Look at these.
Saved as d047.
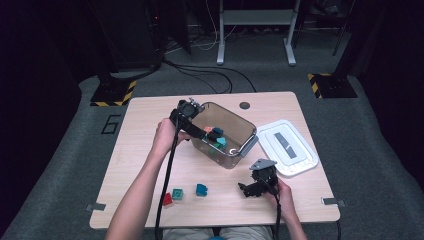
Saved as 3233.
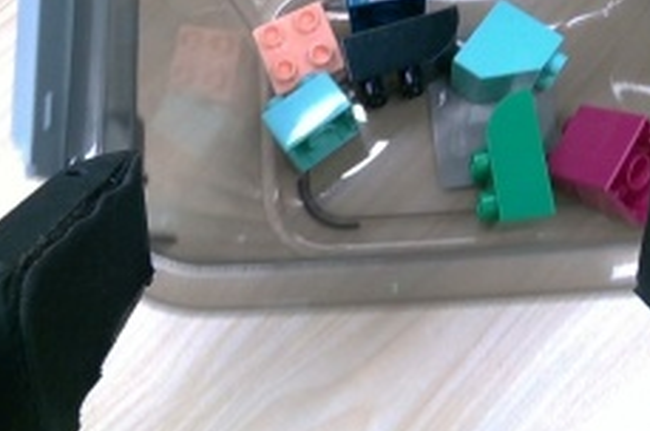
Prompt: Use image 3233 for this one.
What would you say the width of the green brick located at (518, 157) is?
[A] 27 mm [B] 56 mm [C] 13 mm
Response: A

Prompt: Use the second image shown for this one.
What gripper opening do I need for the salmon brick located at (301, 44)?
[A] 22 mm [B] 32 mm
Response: B

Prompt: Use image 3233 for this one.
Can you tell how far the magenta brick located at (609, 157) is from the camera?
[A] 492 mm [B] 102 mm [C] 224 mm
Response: C

